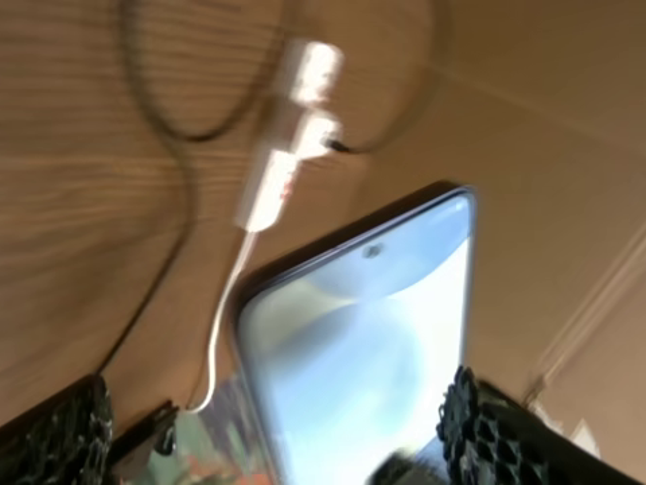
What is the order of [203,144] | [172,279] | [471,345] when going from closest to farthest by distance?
[203,144]
[172,279]
[471,345]

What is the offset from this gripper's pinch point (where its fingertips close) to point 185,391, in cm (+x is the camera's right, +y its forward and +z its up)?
(-19.1, 51.9, -18.1)

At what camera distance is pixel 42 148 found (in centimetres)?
24.3

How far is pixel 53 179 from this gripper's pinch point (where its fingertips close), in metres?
0.241

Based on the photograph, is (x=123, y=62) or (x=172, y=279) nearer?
(x=123, y=62)

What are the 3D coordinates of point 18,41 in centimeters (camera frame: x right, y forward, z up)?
(-15.2, 20.4, 10.1)

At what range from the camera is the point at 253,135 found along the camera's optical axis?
17.07 inches

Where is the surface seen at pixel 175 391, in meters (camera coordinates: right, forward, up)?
(-0.204, 0.586, -0.205)

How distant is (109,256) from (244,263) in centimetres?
23.5

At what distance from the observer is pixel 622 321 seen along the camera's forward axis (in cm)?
71.3

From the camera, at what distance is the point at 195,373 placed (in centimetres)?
61.7

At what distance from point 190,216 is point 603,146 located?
61.8 cm

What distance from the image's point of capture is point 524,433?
73mm

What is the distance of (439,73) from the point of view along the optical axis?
29.67 inches

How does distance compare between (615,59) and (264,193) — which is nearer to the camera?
(264,193)

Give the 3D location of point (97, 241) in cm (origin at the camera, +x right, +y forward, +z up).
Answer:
(-17.3, 32.0, 0.1)

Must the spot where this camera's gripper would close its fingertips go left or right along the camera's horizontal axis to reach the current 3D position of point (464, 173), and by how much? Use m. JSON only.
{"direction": "right", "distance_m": 0.247}

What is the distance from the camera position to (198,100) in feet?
1.115

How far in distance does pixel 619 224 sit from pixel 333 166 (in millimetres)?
439

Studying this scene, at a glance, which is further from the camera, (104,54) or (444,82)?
(444,82)

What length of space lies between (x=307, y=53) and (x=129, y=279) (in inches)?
10.41

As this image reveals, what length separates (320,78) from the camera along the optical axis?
440mm

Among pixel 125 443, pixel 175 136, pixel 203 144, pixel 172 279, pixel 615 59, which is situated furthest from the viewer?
pixel 615 59

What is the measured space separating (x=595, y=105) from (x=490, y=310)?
14.03 inches

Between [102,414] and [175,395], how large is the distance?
558 millimetres

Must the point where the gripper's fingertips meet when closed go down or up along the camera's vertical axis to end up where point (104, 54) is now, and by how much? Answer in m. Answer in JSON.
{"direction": "up", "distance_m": 0.146}

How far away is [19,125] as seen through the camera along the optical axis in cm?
22.5
